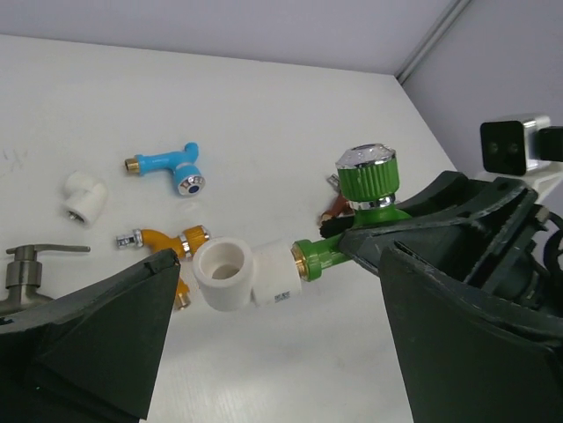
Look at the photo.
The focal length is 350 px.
One person says the green tap is left of the blue faucet in the camera view; another says right. Which word did the correct person use: right or left?
A: right
B: left

A

Considering only the green tap and the blue faucet, is the blue faucet in the background or the foreground?
A: the foreground
B: the background

B

Suppose the frame were flipped horizontally; would the blue faucet then be rightward of the green tap?
A: no
B: yes

B

